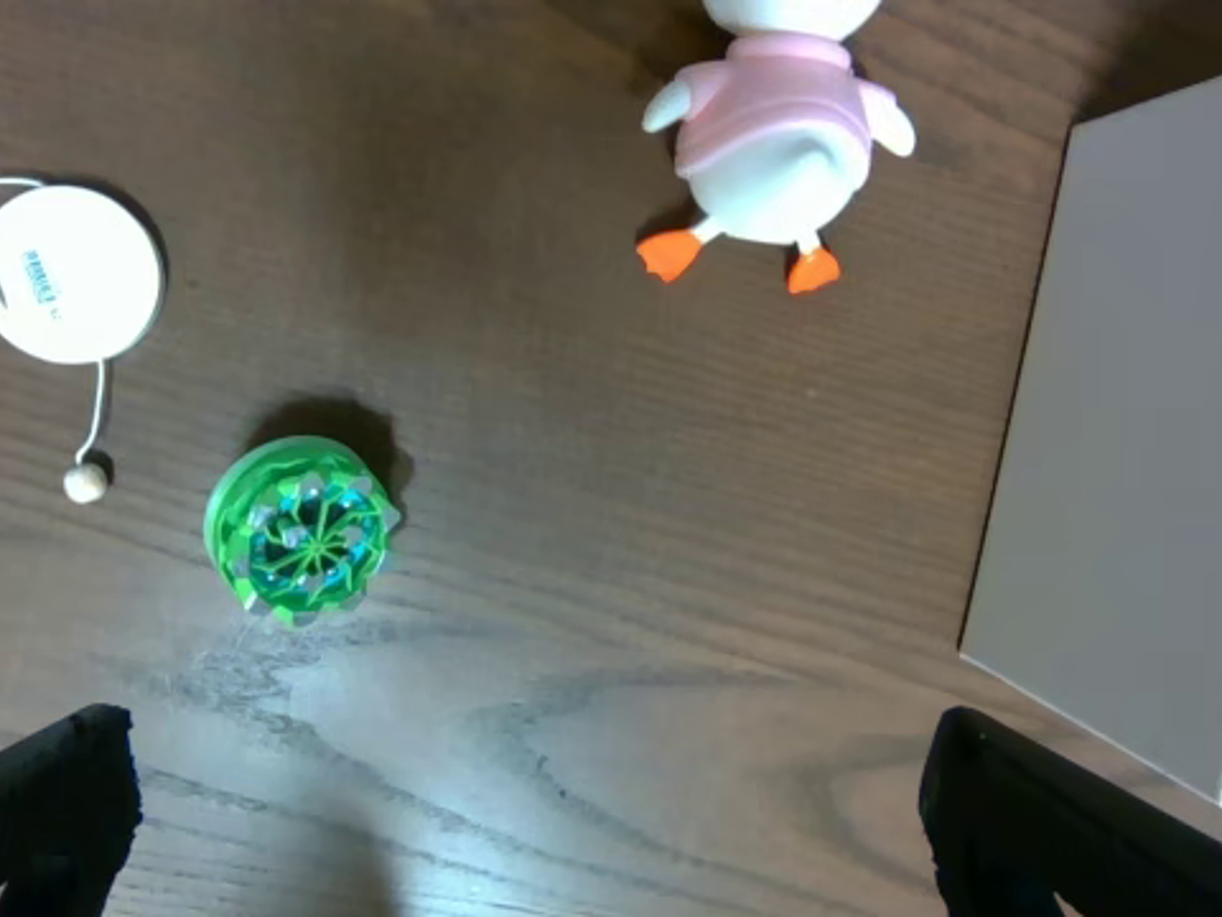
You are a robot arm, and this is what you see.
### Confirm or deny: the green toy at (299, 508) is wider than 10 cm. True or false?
false

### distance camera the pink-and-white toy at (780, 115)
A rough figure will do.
22 cm

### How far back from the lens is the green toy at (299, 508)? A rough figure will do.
23 cm

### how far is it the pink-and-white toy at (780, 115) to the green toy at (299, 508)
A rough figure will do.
17 cm

